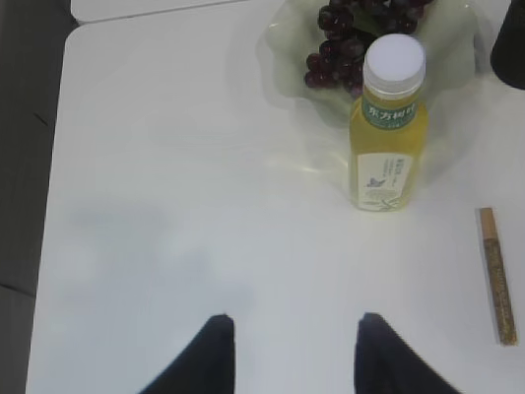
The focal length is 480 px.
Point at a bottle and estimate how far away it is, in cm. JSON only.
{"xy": [388, 117], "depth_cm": 35.2}
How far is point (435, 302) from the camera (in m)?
0.454
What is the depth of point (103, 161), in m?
0.560
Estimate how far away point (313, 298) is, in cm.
47.0
